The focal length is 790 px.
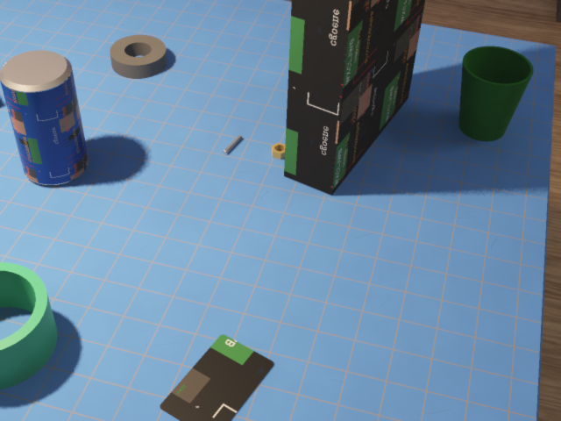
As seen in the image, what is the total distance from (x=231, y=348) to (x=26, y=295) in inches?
7.04

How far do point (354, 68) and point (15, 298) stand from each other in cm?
36.0

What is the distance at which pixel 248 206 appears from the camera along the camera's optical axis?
2.589ft

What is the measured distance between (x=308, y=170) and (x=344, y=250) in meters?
0.097

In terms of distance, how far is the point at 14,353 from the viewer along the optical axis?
0.611 m

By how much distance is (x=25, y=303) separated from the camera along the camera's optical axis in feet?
2.232

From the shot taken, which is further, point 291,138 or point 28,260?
point 291,138

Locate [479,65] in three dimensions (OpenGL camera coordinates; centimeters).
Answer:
(21.9, 15.9, -87.1)

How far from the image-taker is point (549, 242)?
73.05 inches

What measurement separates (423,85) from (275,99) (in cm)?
18.0

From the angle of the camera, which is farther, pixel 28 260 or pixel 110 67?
pixel 110 67

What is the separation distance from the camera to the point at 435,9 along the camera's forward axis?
8.563 feet

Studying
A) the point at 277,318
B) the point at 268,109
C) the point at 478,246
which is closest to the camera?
the point at 277,318

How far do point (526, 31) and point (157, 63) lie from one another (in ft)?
6.179

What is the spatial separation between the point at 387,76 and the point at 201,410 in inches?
15.58

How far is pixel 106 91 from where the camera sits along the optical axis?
920 mm

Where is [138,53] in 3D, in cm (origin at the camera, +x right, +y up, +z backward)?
(-17.3, 19.2, -97.3)

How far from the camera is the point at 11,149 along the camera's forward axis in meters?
0.841

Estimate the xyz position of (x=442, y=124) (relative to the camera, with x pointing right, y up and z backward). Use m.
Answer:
(0.182, 0.097, -0.895)

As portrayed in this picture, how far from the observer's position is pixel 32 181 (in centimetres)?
80.0

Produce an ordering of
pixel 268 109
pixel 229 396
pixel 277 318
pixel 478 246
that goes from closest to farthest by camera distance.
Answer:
pixel 229 396
pixel 277 318
pixel 478 246
pixel 268 109

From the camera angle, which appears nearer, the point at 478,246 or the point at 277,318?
the point at 277,318

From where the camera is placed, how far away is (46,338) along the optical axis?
0.640m
